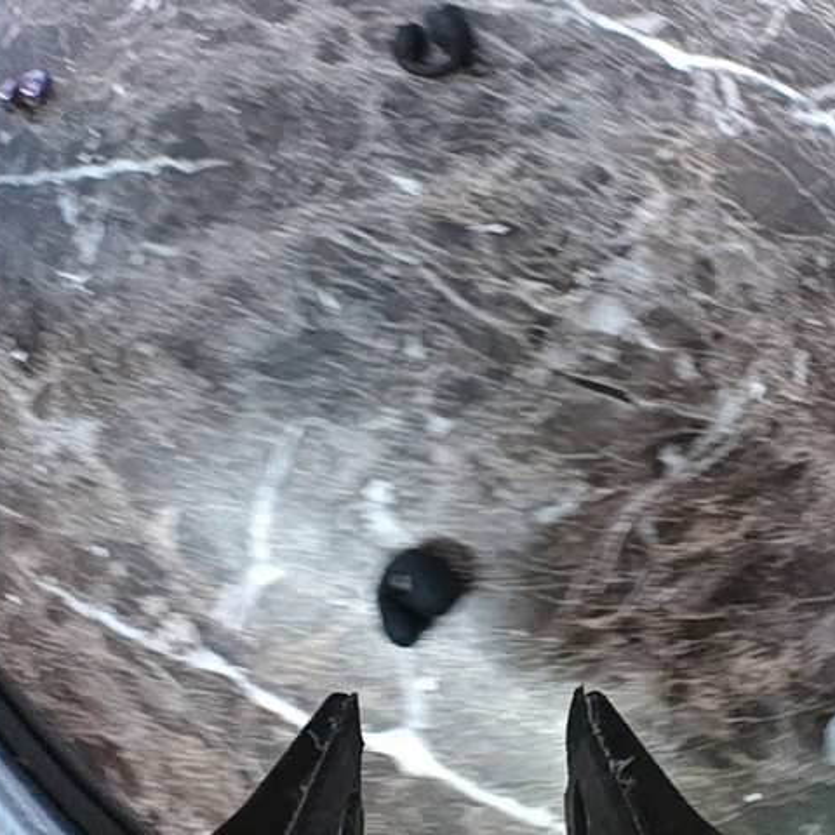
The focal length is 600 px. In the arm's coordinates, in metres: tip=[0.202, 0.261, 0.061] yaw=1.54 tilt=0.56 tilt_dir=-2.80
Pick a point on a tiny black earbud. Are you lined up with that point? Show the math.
Tiny black earbud: at (446, 30)
Going straight down, the gripper lands at: (512, 633)
Offset right in the picture ~ -0.014 m
Offset up in the picture ~ 0.171 m
Picture right, in the arm's axes = (cos(yaw), sin(yaw)) = (cos(1.54), sin(1.54)) = (0.031, 1.000)
Picture up, in the arm's axes = (-sin(yaw), cos(yaw)) = (-1.000, 0.031)
Move = offset right * picture right + offset up * picture up = -0.014 * (0.031, 1.000) + 0.171 * (-1.000, 0.031) = (-0.171, -0.009) m
Goal = tip + move = (0.202, 0.261) + (-0.171, -0.009) = (0.031, 0.252) m
Distance to move = sqrt((-0.171)**2 + (-0.009)**2) = 0.171 m
Lined up (within 0.02 m)? 0.171 >= 0.02, so no
